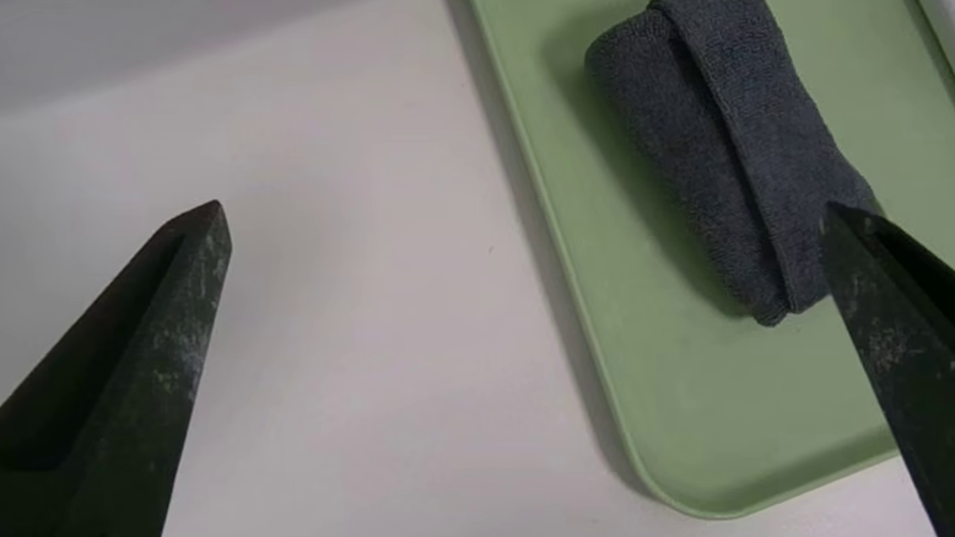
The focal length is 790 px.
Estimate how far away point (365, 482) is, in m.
0.28
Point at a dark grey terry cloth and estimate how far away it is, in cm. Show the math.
Pixel: (690, 64)
Edges: (672, 191), (812, 101)
Span in the image = √((812 - 672)² + (191 - 101)²) = 166 px
Actual span ≈ 5.7 cm
Depth = focal length × actual span / span in the image = 790 × 5.7 / 166 = 27.1 cm
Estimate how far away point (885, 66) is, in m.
0.31
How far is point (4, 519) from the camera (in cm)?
6.9
